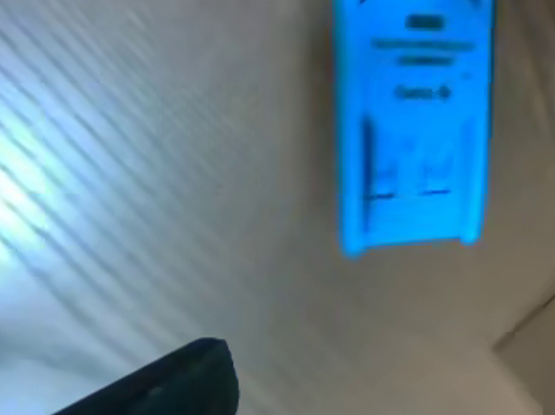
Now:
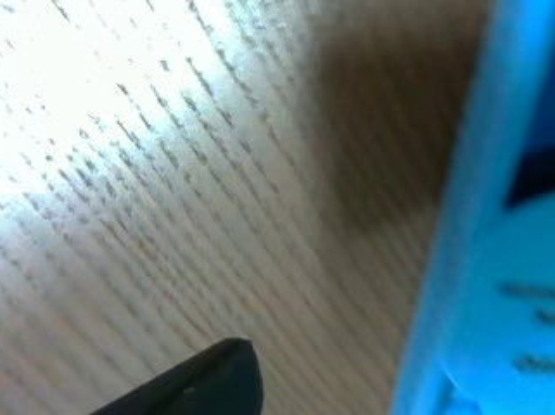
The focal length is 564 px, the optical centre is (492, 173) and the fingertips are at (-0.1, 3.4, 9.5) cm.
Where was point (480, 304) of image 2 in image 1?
[366, 55]
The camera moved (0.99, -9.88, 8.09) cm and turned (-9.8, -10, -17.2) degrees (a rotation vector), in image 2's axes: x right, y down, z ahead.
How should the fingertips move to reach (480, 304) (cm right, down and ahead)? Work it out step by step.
Match in image 1: (366, 55)
Lens distortion: small
Without the rotation = (366, 55) rotated by (9.8, 10, 17.2) degrees = (518, -65)
Disparity in y = -65 − 304 = -369 px
Pixels from centre = -65 − 173 = -238 px
Depth = (focal length × move down − pixels from centre × move ahead) ÷ disparity = (564 × (-9.88) − (-238) × 8.09) ÷ (-369) = (-5572.32 − (-1925.42)) ÷ (-369) = -3646.9 ÷ (-369) = 9.9 cm
Right of the camera = (x − centre x) × depth ÷ focal length = (480 − 492) × 9.9 ÷ 564 = -0.2 cm
Down from the camera = (y − centre y) × depth ÷ focal length = (304 − 173) × 9.9 ÷ 564 = 2.3 cm
From the fingertips = (right, down, depth) − fingertips = (-0.2, 2.3, 9.9) − (-0.1, 3.4, 9.5) = (-0.1, -1.1, 0.4) cm
Would the fingertips close on that exact spot? maybe
